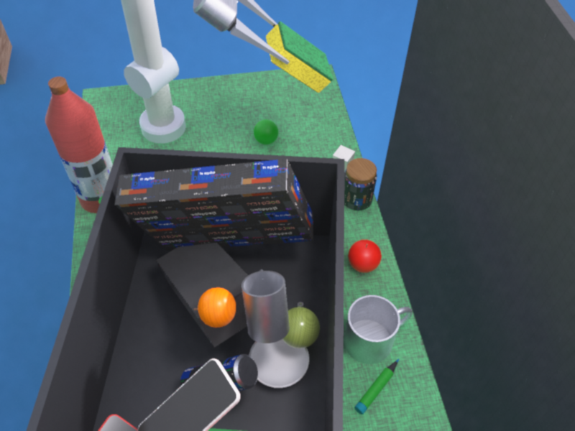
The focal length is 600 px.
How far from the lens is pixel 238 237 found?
1.06 m

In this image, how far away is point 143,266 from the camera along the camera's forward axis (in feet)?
3.82

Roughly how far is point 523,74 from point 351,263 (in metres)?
0.45

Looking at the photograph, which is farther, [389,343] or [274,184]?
[389,343]

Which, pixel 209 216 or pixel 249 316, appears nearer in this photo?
pixel 249 316

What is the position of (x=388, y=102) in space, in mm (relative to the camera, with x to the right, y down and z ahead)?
(414, -464, 2454)

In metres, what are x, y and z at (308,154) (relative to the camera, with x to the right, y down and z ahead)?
(0.048, -0.137, 1.351)

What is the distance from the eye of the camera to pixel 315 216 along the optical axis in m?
1.16

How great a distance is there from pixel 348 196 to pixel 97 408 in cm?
61.3

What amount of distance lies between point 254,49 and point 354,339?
75.63 inches

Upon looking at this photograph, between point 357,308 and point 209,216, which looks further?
point 357,308

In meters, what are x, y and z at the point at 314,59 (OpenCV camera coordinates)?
(0.044, -0.257, 0.984)

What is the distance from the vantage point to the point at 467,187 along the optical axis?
4.256 feet

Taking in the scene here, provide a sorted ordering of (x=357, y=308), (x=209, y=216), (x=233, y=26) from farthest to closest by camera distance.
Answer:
1. (x=357, y=308)
2. (x=209, y=216)
3. (x=233, y=26)

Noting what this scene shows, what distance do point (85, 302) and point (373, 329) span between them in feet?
1.64

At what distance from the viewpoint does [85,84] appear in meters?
2.51

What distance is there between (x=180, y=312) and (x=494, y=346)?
0.66 meters

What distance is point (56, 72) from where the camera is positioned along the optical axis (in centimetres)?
255.3

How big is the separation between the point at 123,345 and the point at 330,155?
60.7 centimetres

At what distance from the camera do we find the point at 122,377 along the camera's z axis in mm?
1027

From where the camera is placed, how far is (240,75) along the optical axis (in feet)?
4.98

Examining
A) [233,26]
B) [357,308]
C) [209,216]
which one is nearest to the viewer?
[233,26]

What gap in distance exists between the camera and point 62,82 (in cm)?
102.5
